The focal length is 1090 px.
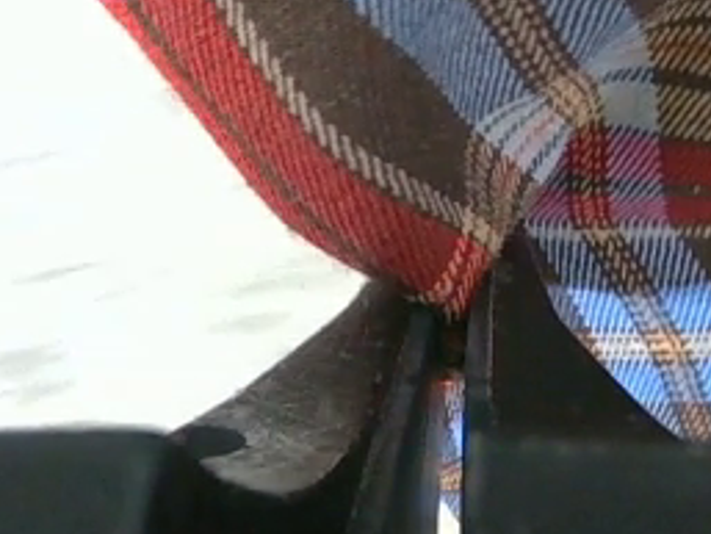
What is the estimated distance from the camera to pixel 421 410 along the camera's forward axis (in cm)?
8.5

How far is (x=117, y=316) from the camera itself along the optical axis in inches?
6.91

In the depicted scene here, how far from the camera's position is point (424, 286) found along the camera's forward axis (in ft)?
0.381

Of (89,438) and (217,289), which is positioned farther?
(217,289)

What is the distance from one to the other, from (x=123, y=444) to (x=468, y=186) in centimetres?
8.7

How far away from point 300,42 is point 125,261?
62mm

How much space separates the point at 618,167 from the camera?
0.137 m

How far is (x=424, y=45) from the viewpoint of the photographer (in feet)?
0.376

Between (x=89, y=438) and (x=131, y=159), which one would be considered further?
(x=131, y=159)

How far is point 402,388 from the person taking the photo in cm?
9.1

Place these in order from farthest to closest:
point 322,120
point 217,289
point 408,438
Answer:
point 217,289 > point 322,120 > point 408,438

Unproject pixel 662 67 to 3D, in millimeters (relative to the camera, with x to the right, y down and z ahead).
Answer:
(37, -24, 127)

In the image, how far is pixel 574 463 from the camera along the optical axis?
34 millimetres

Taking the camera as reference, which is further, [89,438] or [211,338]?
[211,338]

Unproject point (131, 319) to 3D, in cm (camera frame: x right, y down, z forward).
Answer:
(-3.4, 0.7, 17.6)

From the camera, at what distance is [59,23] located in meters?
0.139

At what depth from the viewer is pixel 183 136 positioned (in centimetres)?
15.0

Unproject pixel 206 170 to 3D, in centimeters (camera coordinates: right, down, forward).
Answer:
(-2.0, -1.4, 15.3)

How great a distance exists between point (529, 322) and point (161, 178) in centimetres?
7.0

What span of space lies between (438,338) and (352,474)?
0.039 meters

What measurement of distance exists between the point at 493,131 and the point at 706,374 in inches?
1.99

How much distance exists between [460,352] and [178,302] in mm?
75

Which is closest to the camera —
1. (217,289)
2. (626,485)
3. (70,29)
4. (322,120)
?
(626,485)
